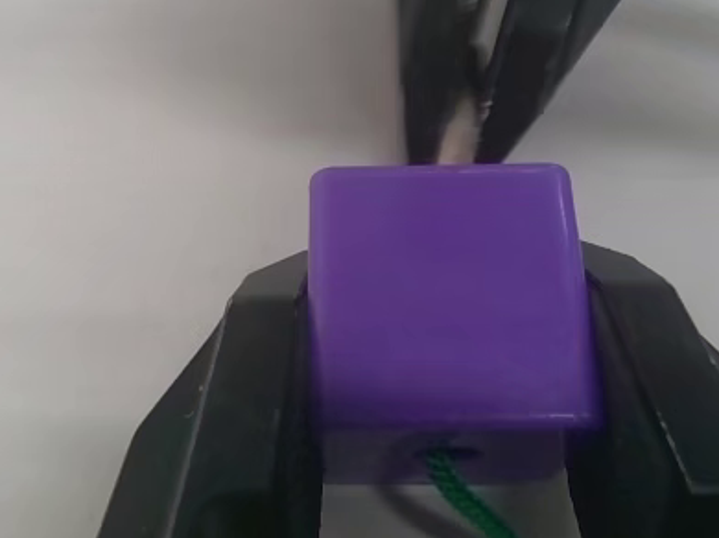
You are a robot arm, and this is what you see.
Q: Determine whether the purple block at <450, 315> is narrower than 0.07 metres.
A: yes
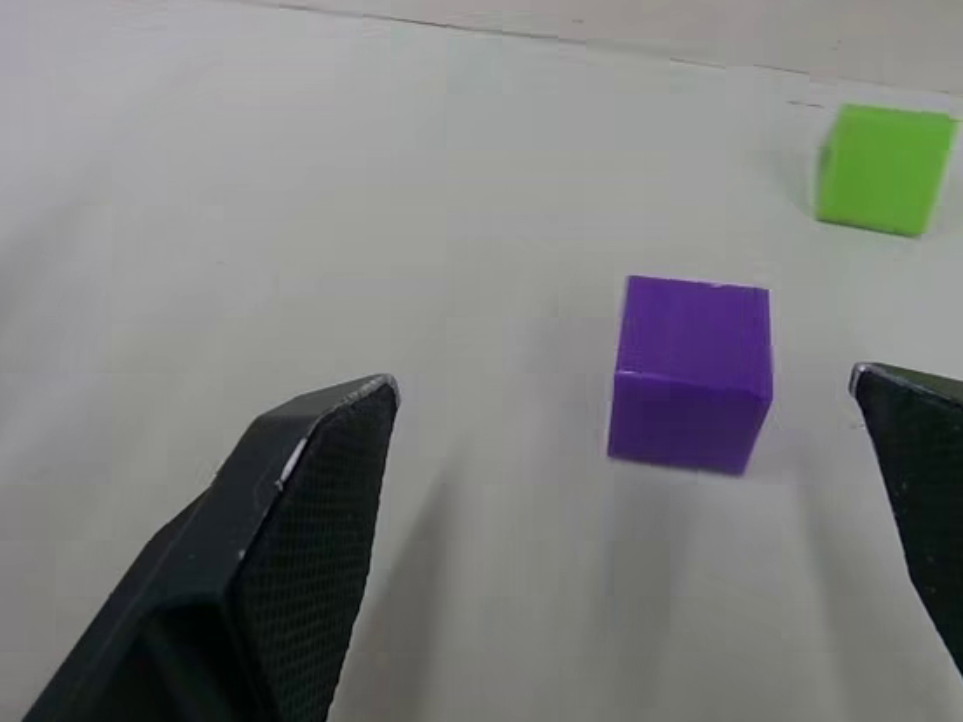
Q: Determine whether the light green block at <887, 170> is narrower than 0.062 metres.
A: yes
